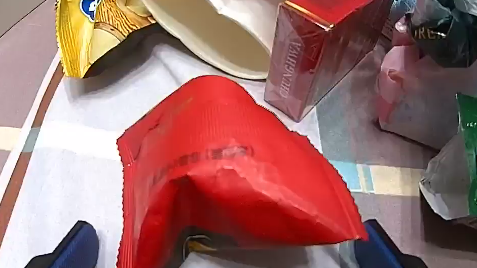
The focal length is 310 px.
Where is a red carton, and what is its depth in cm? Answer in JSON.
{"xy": [329, 27], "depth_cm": 10.9}
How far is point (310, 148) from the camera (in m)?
0.102
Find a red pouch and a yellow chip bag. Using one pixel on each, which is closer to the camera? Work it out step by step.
Red pouch: pixel (211, 164), depth ≈ 8.3 cm
Yellow chip bag: pixel (101, 9), depth ≈ 15.1 cm
Depths: 8.3 < 15.1
Closer: red pouch
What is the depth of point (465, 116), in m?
0.101
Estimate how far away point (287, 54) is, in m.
0.128
